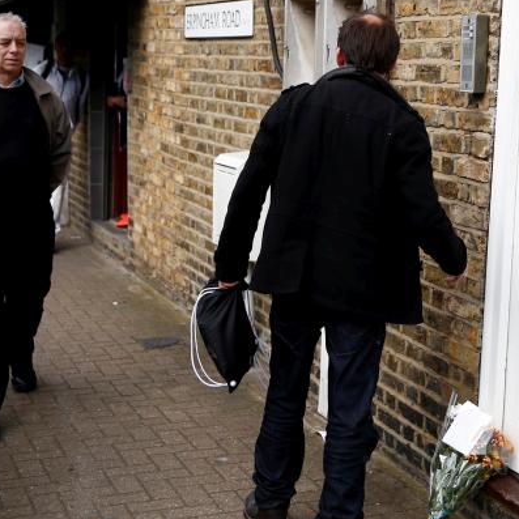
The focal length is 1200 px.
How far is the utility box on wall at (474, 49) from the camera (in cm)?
469.1
